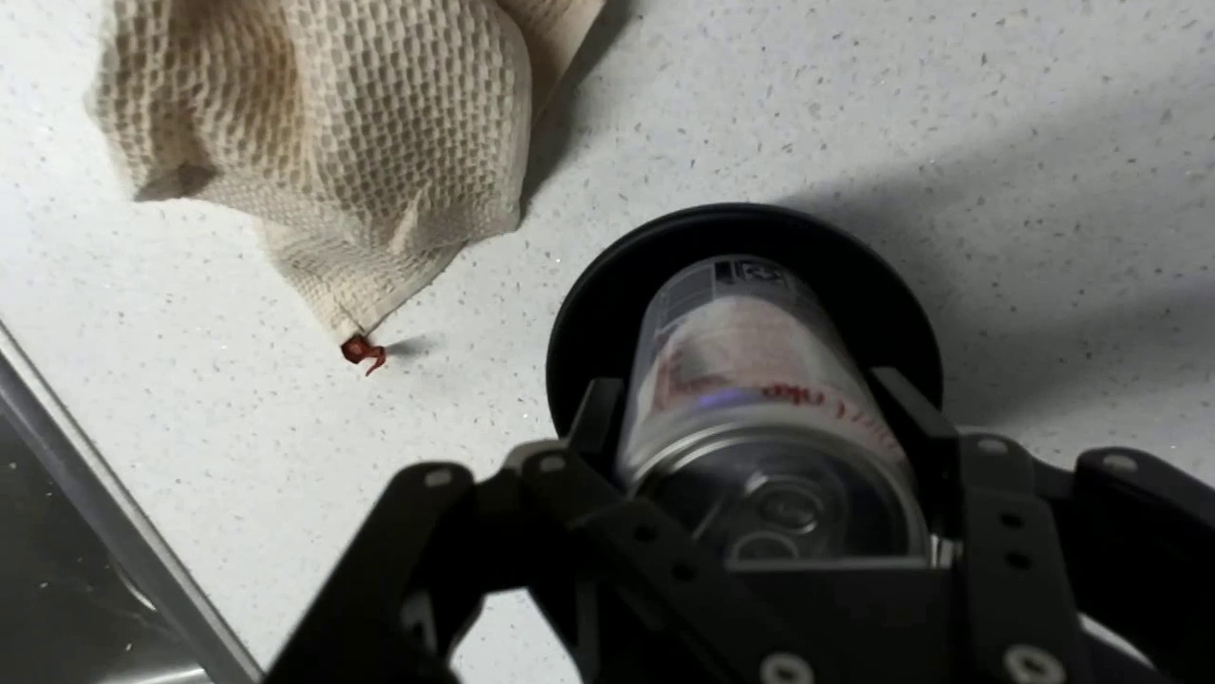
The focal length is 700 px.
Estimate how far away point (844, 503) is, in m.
0.124
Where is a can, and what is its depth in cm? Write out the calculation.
Location: (740, 361)
Opposite edges: (625, 410), (875, 403)
Span in the image = sqrt((875 - 625)^2 + (410 - 403)^2) = 250 px
Physical span ≈ 4.9 cm
Distance from the camera = focal length * physical span / span in the image = 700 * 4.9 / 250 = 13.7 cm
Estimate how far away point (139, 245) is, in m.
0.315
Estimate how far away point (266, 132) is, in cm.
20.5
